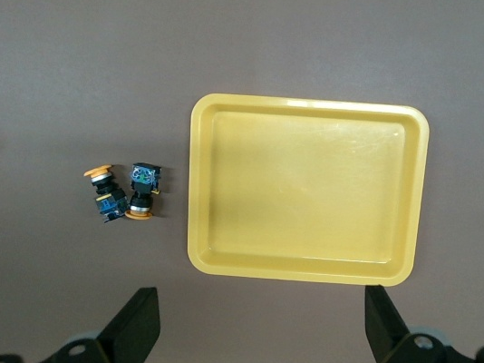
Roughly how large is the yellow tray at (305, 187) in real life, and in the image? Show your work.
True span ≈ 33.0 cm
Edge pixels: (190, 182), (420, 198)
Apparent span = sqrt((420 - 190)^2 + (198 - 182)^2) = 231 px
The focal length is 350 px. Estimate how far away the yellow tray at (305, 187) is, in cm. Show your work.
Distance = focal length * true span / apparent span = 350 * 33.0 / 231 = 50.0 cm
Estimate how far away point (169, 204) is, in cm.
53.6
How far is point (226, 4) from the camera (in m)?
0.49
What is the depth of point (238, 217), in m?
0.54
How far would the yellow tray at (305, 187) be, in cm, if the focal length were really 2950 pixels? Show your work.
Distance = focal length * true span / apparent span = 2950 * 33.0 / 231 = 421.4 cm
